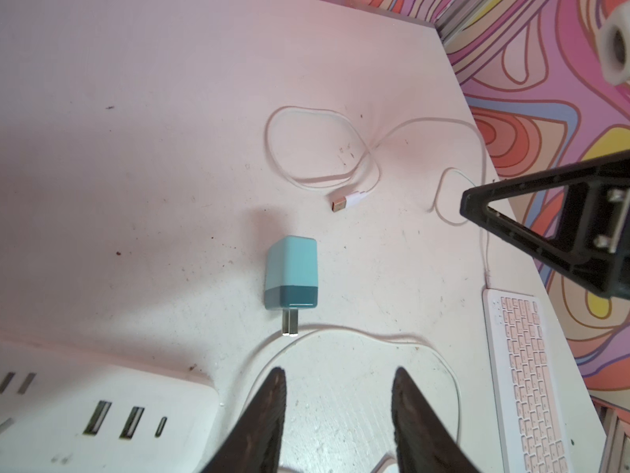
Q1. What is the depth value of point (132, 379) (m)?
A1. 0.140 metres

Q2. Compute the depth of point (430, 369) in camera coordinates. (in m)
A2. 0.258 metres

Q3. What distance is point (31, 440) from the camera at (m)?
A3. 0.121 metres

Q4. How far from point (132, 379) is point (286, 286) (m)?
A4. 0.086 metres

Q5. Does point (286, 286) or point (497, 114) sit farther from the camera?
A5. point (497, 114)

